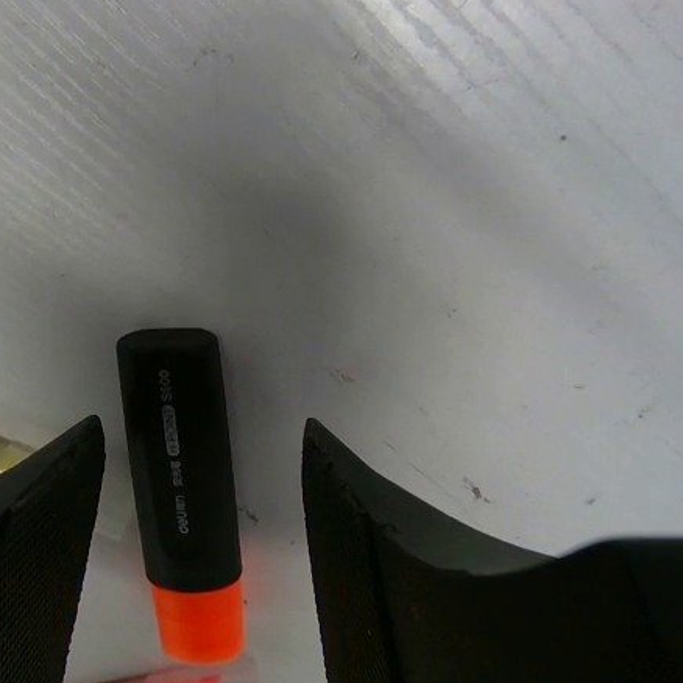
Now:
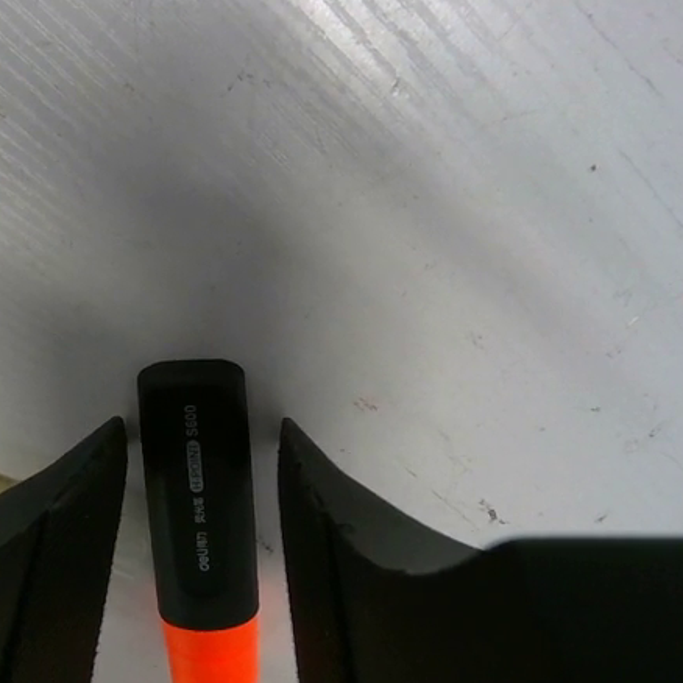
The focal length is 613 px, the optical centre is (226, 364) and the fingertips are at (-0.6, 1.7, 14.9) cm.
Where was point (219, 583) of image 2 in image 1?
[199, 546]
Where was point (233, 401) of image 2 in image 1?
[209, 369]
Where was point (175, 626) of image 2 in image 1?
[161, 587]
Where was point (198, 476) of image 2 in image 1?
[174, 440]
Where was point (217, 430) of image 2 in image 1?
[193, 399]
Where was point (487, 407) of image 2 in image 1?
[467, 382]
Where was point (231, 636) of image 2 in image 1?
[216, 599]
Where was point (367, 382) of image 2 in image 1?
[344, 353]
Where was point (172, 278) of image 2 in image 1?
[149, 248]
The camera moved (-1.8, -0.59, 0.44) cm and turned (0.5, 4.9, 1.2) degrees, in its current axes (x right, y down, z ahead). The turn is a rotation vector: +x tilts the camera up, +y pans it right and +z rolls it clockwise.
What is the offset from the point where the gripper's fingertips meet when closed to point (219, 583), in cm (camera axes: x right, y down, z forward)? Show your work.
In image 1: (199, 546)
Lens distortion: small
With the camera's turn undone = (199, 546) rotated by (-0.5, -4.9, -1.2) degrees = (150, 554)
Parallax in x = 150 − 219 = -69 px
Pixels from centre = 150 − 226 = -76 px
Depth = (focal length × move right − pixels from centre × move ahead) / parallax = (613 × (-1.8) − (-76) × 0.44) / (-69) = (-1103.4 − (-33.44)) / (-69) = -1069.96 / (-69) = 15.5 cm
Right of the camera = (x − centre x) × depth / focal length = (219 − 226) × 15.5 / 613 = -0.2 cm
Down from the camera = (y − centre y) × depth / focal length = (583 − 364) × 15.5 / 613 = 5.5 cm
From the fingertips = (right, down, depth) − fingertips = (-0.2, 5.5, 15.5) − (-0.6, 1.7, 14.9) = (0.4, 3.8, 0.6) cm
Between the fingers? no
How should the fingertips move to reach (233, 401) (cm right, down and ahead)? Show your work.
In image 1: (209, 369)
Lens distortion: small
With the camera's turn undone = (209, 369) rotated by (-0.5, -4.9, -1.2) degrees = (156, 375)
Parallax in x = 156 − 233 = -77 px
Pixels from centre = 156 − 226 = -70 px
Depth = (focal length × move right − pixels from centre × move ahead) / parallax = (613 × (-1.8) − (-70) × 0.44) / (-77) = (-1103.4 − (-30.8)) / (-77) = -1072.6 / (-77) = 13.9 cm
Right of the camera = (x − centre x) × depth / focal length = (233 − 226) × 13.9 / 613 = 0.2 cm
Down from the camera = (y − centre y) × depth / focal length = (401 − 364) × 13.9 / 613 = 0.8 cm
From the fingertips = (right, down, depth) − fingertips = (0.2, 0.8, 13.9) − (-0.6, 1.7, 14.9) = (0.8, -0.9, -1.0) cm
Between the fingers? maybe
